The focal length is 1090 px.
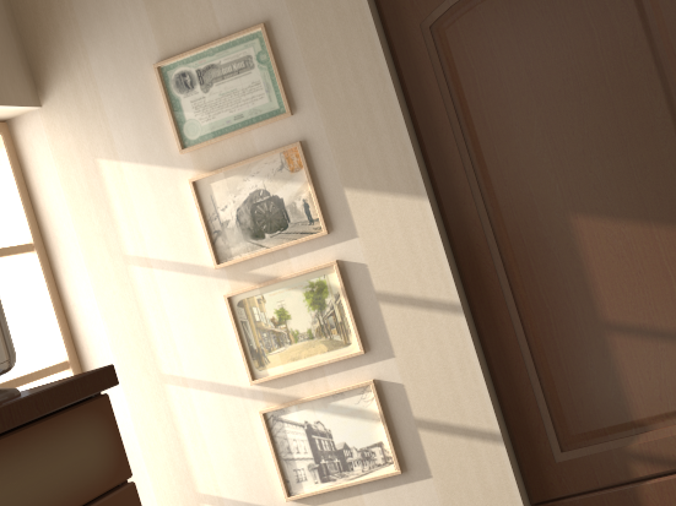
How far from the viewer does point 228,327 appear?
2.34m

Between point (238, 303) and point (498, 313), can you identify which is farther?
point (238, 303)

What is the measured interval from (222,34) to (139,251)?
0.50 meters

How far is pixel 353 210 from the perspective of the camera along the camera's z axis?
7.27 feet

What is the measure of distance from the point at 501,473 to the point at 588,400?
23 cm

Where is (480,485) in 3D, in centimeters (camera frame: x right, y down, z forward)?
(29, 47, 218)

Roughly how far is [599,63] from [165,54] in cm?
91

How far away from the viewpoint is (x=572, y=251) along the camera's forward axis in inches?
82.9

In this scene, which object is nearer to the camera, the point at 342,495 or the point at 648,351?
the point at 648,351

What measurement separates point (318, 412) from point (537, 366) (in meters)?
0.47

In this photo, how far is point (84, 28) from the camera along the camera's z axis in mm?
2389

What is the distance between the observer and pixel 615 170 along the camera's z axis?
6.76 ft

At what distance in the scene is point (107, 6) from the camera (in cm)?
237

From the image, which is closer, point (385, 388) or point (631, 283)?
point (631, 283)

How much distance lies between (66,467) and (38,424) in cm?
7

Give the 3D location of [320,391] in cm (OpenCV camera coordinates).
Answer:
(-3, 29, 228)

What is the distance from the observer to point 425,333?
7.19ft

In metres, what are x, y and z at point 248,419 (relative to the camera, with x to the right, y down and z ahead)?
(-0.19, 0.35, 2.35)

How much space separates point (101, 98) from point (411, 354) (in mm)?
871

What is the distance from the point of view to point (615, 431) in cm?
212

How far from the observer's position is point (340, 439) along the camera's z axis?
7.47 ft
